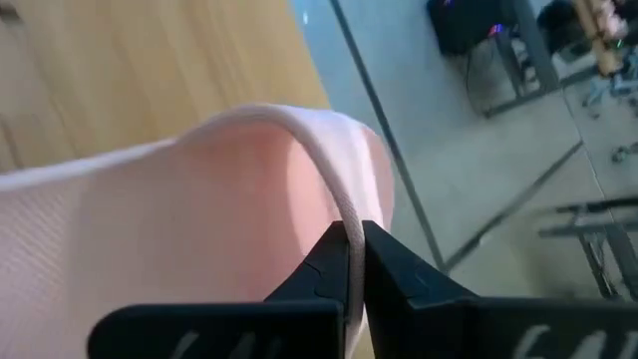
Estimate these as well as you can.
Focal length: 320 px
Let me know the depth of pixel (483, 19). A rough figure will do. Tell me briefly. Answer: Pixel (483, 19) has a depth from the camera of 2.2 m.
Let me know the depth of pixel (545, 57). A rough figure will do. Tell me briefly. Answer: Pixel (545, 57) has a depth from the camera of 2.2 m.
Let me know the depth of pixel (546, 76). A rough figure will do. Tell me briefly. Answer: Pixel (546, 76) has a depth from the camera of 2.2 m.
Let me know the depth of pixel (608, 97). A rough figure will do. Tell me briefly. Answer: Pixel (608, 97) has a depth from the camera of 3.8 m.
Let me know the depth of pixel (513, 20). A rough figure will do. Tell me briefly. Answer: Pixel (513, 20) has a depth from the camera of 2.2 m.
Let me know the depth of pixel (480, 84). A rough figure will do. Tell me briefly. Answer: Pixel (480, 84) has a depth from the camera of 2.6 m.
